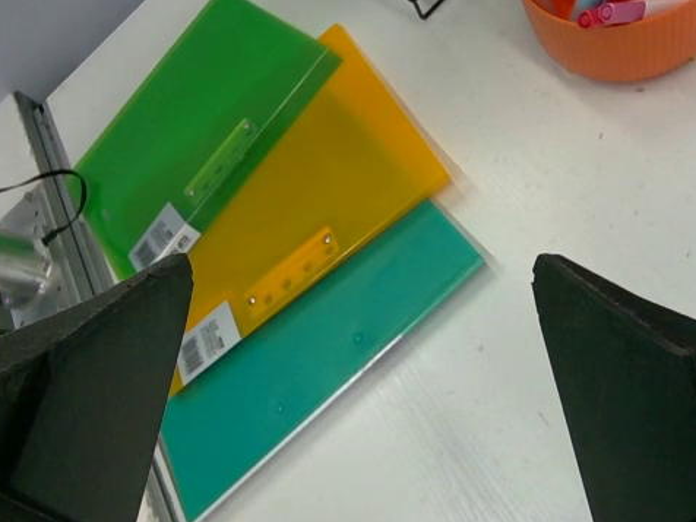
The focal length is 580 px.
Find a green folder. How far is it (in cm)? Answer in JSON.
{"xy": [208, 116], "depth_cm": 62.8}
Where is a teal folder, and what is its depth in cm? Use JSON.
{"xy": [332, 364], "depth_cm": 45.1}
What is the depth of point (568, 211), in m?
0.431
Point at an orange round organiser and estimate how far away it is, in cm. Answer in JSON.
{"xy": [655, 43], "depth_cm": 38.0}
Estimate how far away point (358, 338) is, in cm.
45.0
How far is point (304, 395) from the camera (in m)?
0.451
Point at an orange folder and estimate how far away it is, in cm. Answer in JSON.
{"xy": [332, 189], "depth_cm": 51.4}
